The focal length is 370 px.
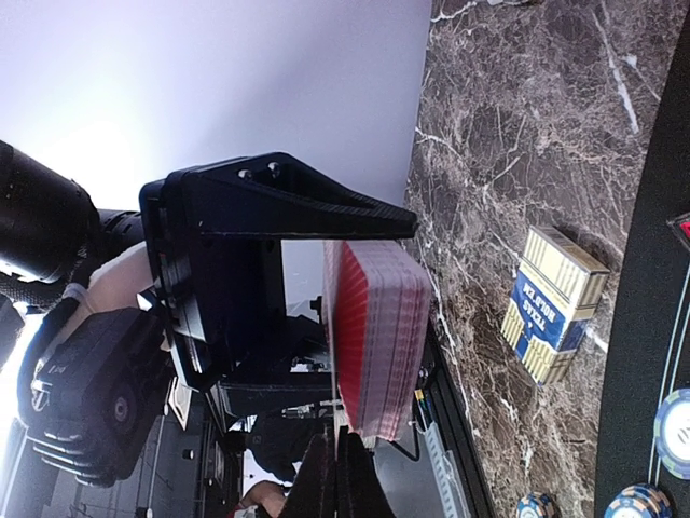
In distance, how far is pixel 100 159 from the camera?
1.718 ft

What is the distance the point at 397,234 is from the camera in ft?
0.404

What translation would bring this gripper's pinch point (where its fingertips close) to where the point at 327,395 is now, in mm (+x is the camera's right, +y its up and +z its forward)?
(-4, -5, 55)

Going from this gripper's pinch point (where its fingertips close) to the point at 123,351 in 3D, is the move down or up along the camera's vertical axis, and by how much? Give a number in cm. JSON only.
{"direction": "up", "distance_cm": 2.6}

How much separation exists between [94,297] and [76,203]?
0.075m

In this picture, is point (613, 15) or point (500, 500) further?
point (500, 500)

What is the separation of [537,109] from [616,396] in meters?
0.205

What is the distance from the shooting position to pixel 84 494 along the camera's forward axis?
101.59 inches

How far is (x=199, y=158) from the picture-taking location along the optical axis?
0.553 metres

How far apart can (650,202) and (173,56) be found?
569mm

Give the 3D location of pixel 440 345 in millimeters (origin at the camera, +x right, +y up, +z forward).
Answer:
(131, -107, 439)

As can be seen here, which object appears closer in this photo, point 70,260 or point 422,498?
point 70,260

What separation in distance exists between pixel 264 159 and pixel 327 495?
127mm

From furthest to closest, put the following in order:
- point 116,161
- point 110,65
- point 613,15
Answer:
point 116,161 → point 110,65 → point 613,15

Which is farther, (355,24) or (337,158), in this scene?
(337,158)

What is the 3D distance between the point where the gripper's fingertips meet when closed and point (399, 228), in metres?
0.072

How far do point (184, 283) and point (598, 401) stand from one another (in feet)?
0.775

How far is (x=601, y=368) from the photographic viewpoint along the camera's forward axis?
0.177 metres

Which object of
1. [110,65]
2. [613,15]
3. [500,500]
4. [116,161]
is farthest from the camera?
[116,161]

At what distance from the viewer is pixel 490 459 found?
298mm

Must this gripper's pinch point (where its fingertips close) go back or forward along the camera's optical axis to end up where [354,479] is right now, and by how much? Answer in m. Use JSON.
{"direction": "back", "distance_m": 0.025}

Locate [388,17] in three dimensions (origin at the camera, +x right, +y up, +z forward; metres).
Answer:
(0.077, 0.348, 0.451)

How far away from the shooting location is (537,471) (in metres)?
0.224

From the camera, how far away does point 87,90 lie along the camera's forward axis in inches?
17.66

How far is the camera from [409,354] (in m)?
0.102

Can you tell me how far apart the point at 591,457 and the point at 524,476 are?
8.6 cm

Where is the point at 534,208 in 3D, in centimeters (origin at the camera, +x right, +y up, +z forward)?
(15.1, 3.9, 25.1)
